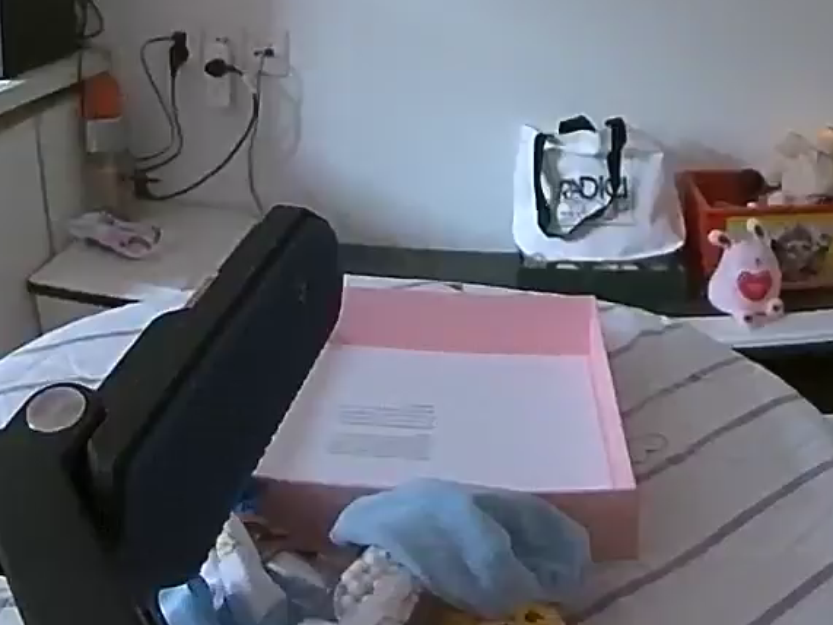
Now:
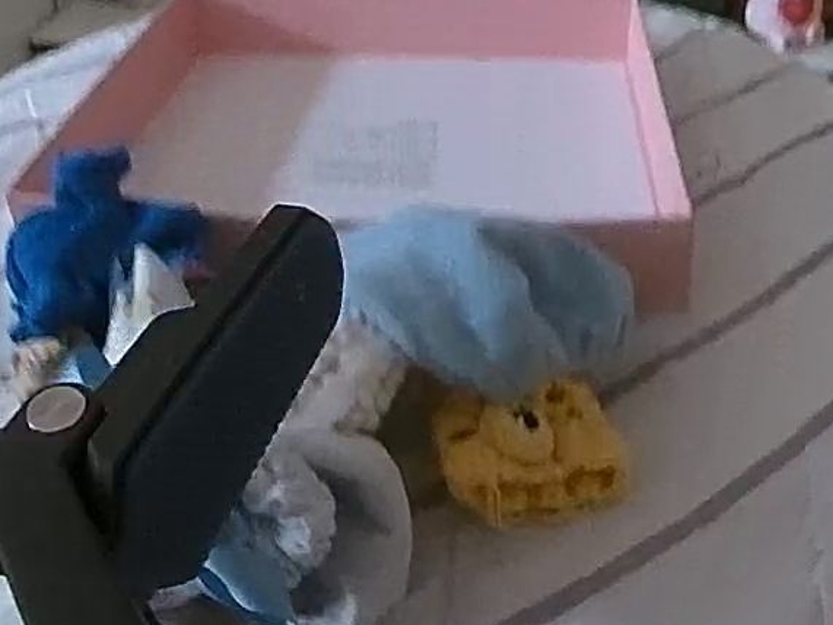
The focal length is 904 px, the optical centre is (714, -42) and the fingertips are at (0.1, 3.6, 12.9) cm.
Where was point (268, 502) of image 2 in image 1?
out of view
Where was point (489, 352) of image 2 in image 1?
[483, 585]
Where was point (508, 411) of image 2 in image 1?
out of view
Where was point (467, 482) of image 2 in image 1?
out of view
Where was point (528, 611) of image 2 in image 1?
out of view
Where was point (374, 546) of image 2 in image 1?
out of view
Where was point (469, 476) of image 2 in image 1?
out of view
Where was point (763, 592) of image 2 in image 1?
out of view
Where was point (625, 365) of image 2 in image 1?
[586, 598]
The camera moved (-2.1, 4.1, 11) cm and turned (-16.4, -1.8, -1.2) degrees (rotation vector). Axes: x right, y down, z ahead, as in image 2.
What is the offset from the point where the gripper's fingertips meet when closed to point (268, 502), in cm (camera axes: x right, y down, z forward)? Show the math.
Match in image 1: out of view, so can't triangulate
Estimated depth ≈ 18.1 cm
Right of the camera ≈ -11.6 cm
Down from the camera ≈ 14.1 cm
Offset = (right, down, depth) - fingertips = (-11.6, 14.1, 18.1) - (0.1, 3.6, 12.9) = (-11.7, 10.5, 5.2) cm
Would closing now pinch that exact spot? no
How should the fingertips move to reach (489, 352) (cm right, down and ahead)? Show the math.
Match in image 1: (483, 585)
Lens distortion: too large to triangulate
Estimated depth ≈ 24.7 cm
Right of the camera ≈ -6.8 cm
Down from the camera ≈ 11.9 cm
Offset = (right, down, depth) - fingertips = (-6.8, 11.9, 24.7) - (0.1, 3.6, 12.9) = (-6.9, 8.3, 11.8) cm
Would closing now pinch that exact spot? no
